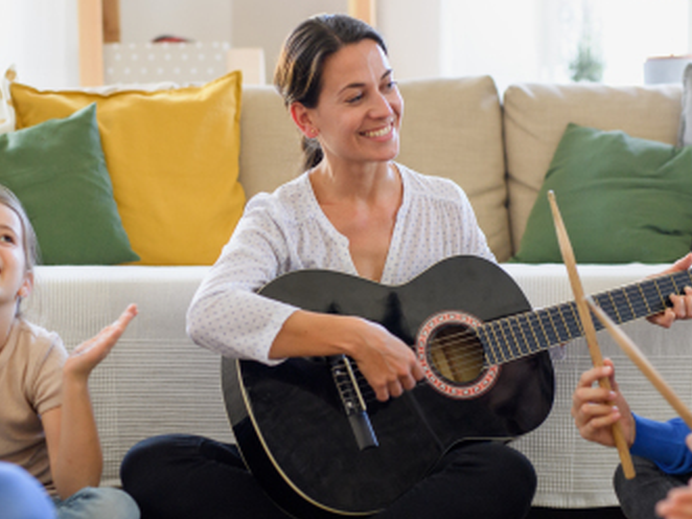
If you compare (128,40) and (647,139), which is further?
(128,40)

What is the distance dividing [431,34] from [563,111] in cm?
145

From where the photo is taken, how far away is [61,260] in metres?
2.25

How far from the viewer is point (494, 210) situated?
8.15ft

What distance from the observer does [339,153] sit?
178 centimetres

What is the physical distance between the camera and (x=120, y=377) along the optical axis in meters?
1.87

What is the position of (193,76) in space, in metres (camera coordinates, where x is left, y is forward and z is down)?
(0.46, 3.37, -0.55)

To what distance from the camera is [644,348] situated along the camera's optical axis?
5.96 feet

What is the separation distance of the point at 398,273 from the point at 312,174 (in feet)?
0.79

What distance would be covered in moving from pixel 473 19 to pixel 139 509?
2.60 meters

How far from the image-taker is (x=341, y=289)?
165cm

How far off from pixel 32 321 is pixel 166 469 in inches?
16.5

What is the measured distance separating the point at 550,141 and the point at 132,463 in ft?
4.22

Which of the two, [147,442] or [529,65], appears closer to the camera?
[147,442]

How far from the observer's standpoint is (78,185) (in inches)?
91.0

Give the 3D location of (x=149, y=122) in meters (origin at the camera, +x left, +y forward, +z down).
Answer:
(0.43, 2.46, -0.30)

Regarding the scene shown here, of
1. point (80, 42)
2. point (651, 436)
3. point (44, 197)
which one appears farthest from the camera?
point (80, 42)

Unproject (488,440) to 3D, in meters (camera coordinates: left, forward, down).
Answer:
(-0.20, 1.62, 0.26)

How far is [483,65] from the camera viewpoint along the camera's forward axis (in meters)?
3.80

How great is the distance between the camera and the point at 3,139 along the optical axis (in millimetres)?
2380

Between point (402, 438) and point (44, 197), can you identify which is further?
point (44, 197)

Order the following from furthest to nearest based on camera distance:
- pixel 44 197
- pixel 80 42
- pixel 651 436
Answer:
pixel 80 42 → pixel 44 197 → pixel 651 436

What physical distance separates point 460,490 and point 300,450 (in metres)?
0.23
